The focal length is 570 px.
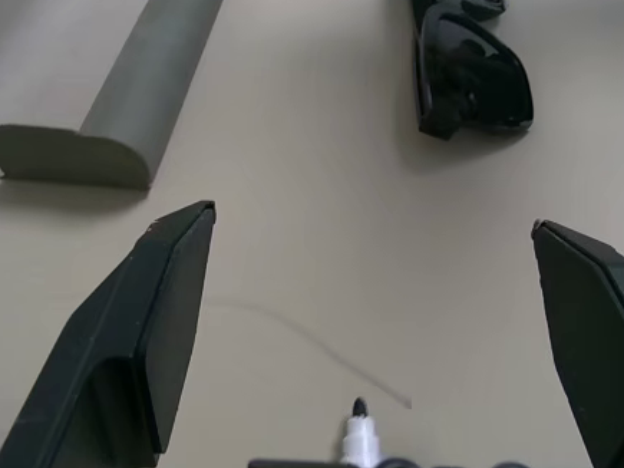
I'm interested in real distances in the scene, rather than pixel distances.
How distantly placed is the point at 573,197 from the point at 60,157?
19.2cm

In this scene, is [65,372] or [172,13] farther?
[172,13]

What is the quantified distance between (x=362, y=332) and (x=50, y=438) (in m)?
0.124

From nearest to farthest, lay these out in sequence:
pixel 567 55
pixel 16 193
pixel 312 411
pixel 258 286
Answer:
pixel 312 411
pixel 258 286
pixel 16 193
pixel 567 55

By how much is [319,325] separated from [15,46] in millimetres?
191

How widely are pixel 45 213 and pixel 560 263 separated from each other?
177 millimetres

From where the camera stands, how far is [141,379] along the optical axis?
81 mm

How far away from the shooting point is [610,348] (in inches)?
3.58

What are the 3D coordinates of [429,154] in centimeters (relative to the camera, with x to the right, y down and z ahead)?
(4.8, -3.2, 22.7)

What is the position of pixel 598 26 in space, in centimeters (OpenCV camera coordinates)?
(14.6, -10.6, 27.7)

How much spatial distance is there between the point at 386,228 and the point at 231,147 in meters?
0.072

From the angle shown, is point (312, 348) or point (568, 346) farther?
point (312, 348)

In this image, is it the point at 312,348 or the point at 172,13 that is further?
the point at 172,13

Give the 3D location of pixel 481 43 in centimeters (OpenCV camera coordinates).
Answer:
(7.4, -8.4, 24.2)

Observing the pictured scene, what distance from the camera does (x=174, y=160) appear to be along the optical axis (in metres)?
0.225

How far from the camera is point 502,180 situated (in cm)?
21.9

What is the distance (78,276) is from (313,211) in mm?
85

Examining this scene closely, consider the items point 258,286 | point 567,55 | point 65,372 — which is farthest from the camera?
point 567,55

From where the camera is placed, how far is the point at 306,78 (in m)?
0.254

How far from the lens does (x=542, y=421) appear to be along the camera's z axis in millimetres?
165

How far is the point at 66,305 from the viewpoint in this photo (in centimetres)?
18.8

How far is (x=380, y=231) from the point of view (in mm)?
205

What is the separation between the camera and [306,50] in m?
0.265
